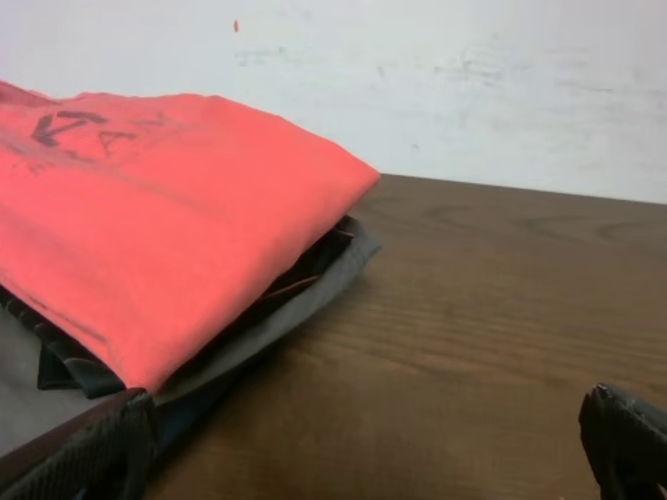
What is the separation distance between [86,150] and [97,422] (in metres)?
0.200

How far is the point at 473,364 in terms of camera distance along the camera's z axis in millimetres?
327

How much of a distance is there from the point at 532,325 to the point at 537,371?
0.174 feet

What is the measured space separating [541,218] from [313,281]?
373mm

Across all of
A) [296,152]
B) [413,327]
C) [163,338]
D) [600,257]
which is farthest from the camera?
[600,257]

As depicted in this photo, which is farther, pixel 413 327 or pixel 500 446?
pixel 413 327

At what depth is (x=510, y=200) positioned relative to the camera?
565 mm

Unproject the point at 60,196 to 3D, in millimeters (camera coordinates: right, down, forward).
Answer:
(-120, -24, 208)

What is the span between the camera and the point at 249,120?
27.4 centimetres

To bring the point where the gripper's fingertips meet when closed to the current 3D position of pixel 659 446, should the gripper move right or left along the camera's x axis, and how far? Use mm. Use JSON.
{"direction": "right", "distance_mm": 45}

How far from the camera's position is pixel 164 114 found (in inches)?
11.03

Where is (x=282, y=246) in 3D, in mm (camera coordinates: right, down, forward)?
(-23, -2, 214)

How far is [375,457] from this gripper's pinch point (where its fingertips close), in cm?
19.2

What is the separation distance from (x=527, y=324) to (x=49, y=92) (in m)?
0.665

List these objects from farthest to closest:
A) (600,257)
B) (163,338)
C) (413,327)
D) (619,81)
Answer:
1. (619,81)
2. (600,257)
3. (413,327)
4. (163,338)

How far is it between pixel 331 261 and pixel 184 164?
0.330 ft

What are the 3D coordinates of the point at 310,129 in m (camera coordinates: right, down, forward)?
(-0.028, -0.157, 0.594)

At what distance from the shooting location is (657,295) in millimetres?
406

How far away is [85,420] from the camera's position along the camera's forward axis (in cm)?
7.9

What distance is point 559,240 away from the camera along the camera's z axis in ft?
1.588

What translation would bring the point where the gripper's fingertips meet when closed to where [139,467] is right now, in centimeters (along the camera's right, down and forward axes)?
(-4.5, 0.9, -0.3)

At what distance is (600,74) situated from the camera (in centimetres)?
50.5

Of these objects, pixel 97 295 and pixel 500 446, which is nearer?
pixel 97 295

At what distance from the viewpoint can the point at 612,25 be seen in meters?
0.479

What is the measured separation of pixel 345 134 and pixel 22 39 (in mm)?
429

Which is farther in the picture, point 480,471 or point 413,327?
point 413,327

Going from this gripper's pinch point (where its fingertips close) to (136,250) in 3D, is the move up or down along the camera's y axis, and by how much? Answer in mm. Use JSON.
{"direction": "up", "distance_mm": 34}
